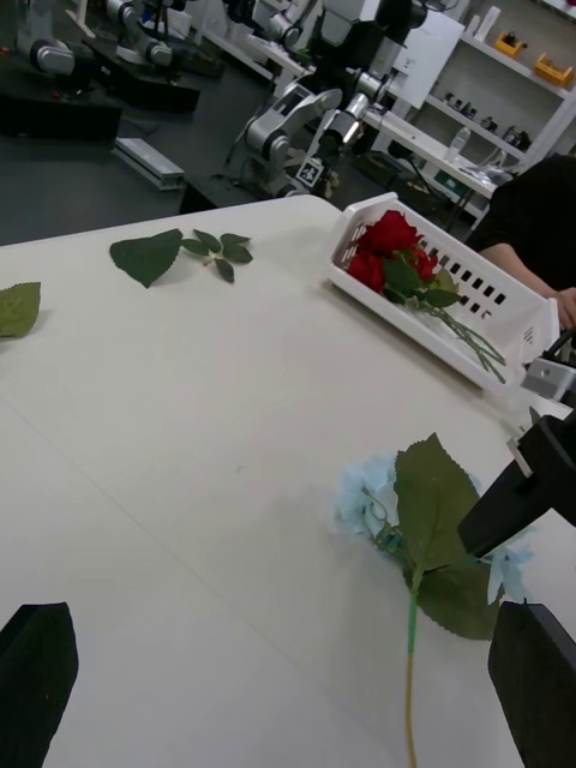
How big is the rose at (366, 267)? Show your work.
Physical span ≈ 5.8 cm
Endpoints: (353, 259), (384, 279)
Span in pixels = √((384 − 353)² + (279 − 259)²) = 37 px
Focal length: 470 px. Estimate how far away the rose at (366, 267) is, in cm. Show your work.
Distance = focal length × physical span ÷ span in pixels = 470 × 5.8 ÷ 37 = 73.7 cm
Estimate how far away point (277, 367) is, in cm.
54.1
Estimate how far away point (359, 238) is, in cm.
78.2
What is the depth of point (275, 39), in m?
1.990
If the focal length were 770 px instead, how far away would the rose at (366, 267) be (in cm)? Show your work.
Distance = focal length × physical span ÷ span in pixels = 770 × 5.8 ÷ 37 = 120.7 cm
